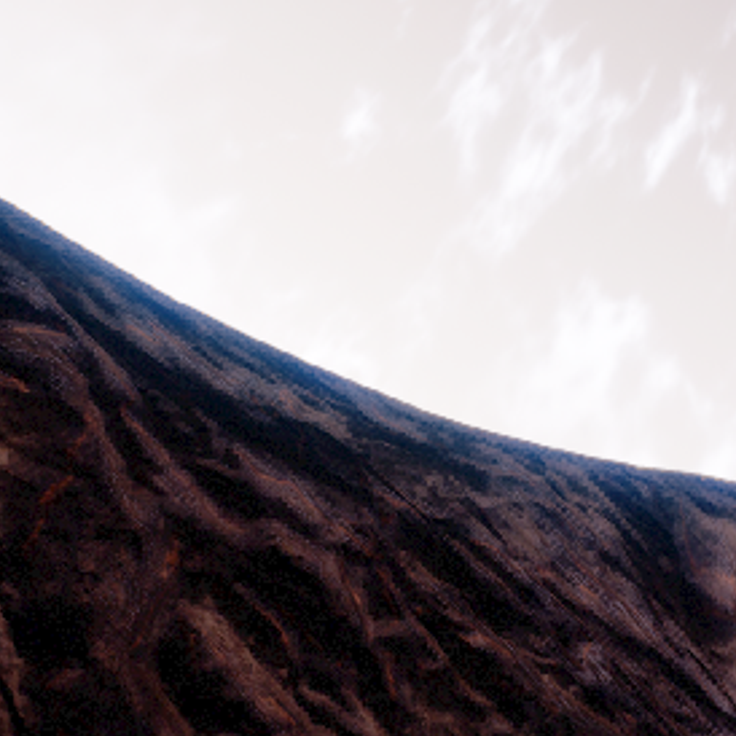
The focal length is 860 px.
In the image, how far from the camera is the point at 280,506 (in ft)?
12.2

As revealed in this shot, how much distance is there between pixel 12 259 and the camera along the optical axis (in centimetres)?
400

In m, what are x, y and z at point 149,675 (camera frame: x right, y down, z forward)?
(-0.57, 0.82, 2.51)

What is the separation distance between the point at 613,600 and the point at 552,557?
0.51 m

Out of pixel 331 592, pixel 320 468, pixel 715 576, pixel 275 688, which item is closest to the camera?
pixel 275 688

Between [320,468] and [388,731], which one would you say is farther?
[320,468]

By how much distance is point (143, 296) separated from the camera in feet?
16.8

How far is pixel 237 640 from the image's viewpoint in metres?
2.87

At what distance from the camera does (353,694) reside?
2991mm

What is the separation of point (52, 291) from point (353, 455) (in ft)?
5.75

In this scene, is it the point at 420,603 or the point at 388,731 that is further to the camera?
the point at 420,603

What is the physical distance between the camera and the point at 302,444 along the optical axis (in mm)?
4480

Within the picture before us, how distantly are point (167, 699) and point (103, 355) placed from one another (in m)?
1.70

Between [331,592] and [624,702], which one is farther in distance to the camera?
[624,702]

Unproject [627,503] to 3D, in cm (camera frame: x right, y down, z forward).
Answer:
(220, 113, 713)

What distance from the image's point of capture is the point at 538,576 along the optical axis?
497 centimetres

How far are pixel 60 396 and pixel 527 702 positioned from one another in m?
2.18

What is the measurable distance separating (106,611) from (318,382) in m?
3.42

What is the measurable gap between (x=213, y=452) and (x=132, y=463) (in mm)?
517

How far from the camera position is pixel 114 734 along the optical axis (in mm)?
2270

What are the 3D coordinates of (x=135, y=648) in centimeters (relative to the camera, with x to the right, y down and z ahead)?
(-62, 76, 255)

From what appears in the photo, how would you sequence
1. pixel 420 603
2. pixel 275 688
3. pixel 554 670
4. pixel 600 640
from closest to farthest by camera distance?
pixel 275 688, pixel 420 603, pixel 554 670, pixel 600 640

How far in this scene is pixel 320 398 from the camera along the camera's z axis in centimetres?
551
